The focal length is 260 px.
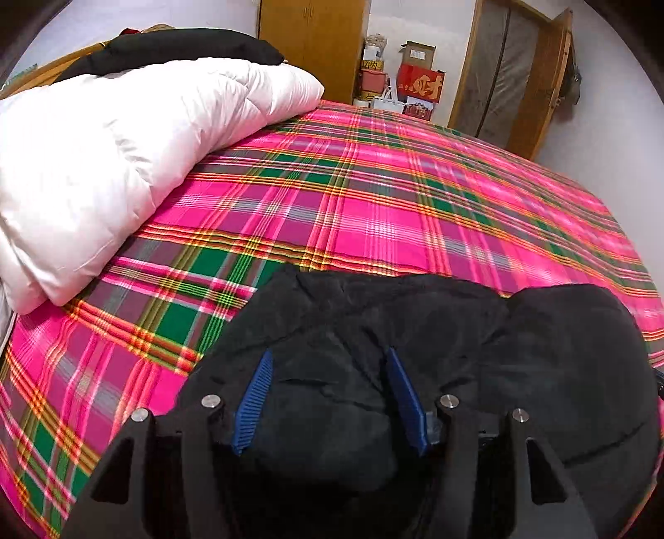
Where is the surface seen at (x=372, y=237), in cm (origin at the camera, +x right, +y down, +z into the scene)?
(5.1, -5.5, 28.5)

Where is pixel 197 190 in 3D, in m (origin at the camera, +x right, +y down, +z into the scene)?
(-0.193, -0.140, 0.324)

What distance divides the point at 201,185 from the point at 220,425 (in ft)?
1.219

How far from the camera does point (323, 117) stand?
0.624 metres

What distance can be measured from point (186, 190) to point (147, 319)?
0.225m

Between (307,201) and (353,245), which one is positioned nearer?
(353,245)

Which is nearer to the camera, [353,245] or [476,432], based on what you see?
[476,432]

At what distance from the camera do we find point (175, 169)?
0.271m

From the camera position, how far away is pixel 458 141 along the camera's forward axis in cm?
65.5

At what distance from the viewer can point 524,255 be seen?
0.995ft

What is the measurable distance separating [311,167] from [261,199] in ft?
0.424

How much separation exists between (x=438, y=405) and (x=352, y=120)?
0.767 m

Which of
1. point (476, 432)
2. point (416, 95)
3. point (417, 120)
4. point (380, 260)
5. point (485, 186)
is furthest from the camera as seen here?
point (416, 95)

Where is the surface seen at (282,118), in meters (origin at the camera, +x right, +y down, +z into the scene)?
(-0.112, -0.408, 0.521)

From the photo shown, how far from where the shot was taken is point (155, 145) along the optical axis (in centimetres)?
23.0

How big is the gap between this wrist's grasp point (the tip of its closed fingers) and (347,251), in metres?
0.153

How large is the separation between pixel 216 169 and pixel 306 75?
0.482 m

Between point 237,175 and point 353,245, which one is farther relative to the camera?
point 237,175

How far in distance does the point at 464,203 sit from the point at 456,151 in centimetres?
32.7

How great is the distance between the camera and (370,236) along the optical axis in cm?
28.6

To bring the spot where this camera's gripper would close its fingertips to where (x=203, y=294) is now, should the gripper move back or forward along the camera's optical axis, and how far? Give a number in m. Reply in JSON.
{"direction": "forward", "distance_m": 0.085}

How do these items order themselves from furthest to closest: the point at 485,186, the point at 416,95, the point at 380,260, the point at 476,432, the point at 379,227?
the point at 416,95
the point at 485,186
the point at 379,227
the point at 380,260
the point at 476,432

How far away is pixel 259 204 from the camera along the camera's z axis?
30.7 centimetres

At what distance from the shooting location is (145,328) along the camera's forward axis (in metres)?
0.185

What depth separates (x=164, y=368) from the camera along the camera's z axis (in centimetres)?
16.8

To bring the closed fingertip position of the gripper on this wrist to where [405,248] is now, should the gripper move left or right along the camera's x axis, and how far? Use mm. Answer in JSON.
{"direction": "right", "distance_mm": 88}

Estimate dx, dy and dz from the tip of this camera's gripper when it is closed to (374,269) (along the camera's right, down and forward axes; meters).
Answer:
(0.046, -0.050, 0.121)
